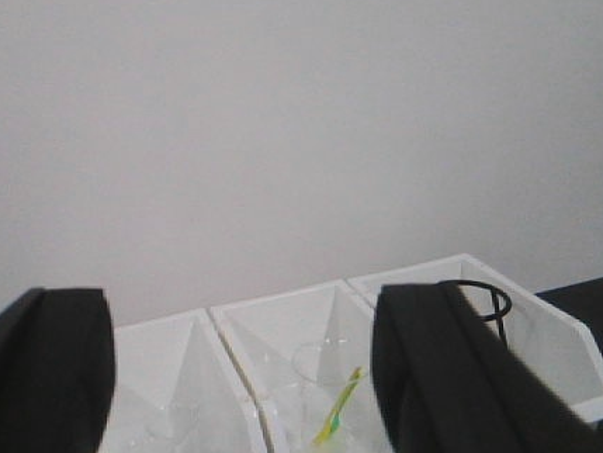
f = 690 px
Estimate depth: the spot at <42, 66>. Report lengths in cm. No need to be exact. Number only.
65
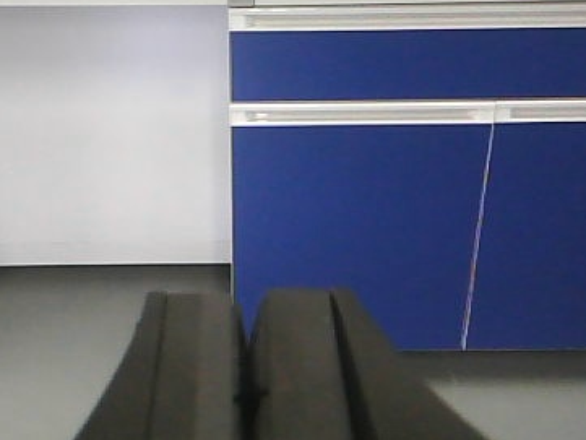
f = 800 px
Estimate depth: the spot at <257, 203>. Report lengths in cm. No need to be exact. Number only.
125
